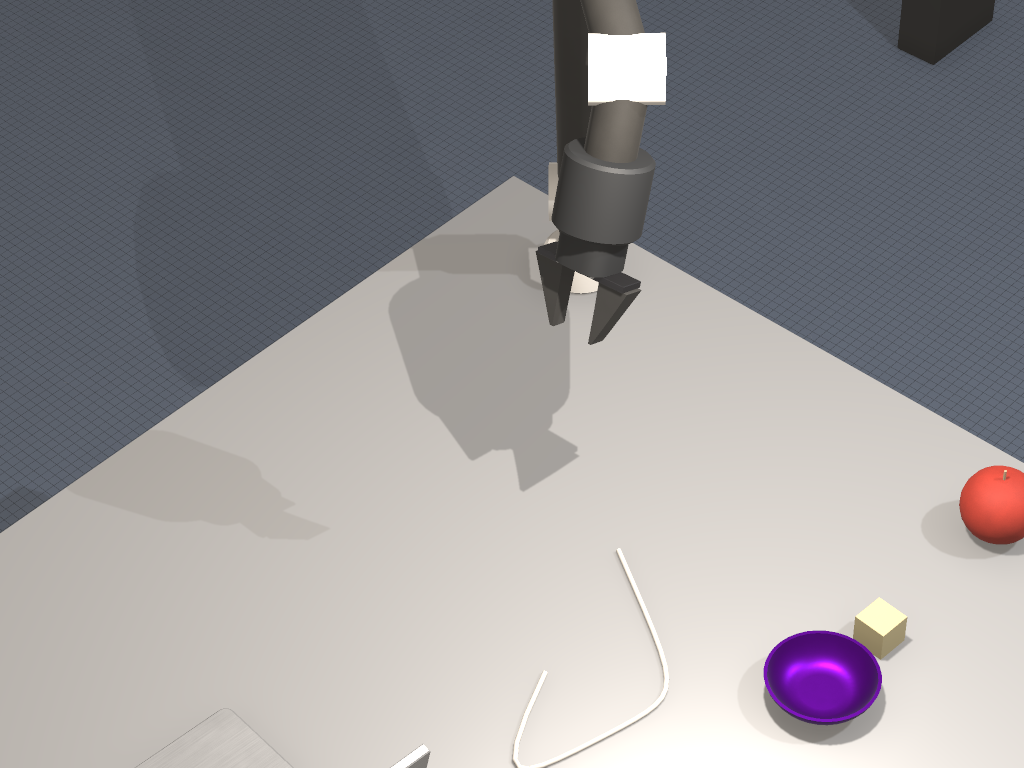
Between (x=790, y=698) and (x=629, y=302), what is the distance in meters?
0.354

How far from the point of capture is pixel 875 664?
6.524ft

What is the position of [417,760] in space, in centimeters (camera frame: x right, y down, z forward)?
(-6.7, 26.6, 170.9)

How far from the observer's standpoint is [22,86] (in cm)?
386.4

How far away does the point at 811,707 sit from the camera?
198.5 cm

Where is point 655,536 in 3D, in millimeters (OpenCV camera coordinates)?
(126, 134, 2133)

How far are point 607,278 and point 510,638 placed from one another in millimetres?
332

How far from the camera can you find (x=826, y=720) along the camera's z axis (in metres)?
1.948

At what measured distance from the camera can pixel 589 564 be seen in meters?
2.111

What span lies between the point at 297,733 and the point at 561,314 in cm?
40.6

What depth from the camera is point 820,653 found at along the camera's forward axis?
2.018 metres

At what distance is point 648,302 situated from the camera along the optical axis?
2356 mm

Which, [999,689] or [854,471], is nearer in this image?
[999,689]

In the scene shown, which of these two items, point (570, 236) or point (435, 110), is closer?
point (570, 236)

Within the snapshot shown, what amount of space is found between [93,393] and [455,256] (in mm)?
1076

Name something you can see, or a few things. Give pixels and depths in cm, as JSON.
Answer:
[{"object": "bowl", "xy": [822, 677], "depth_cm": 200.7}]

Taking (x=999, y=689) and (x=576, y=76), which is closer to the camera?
(x=999, y=689)

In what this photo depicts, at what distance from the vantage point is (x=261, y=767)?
1.946 meters
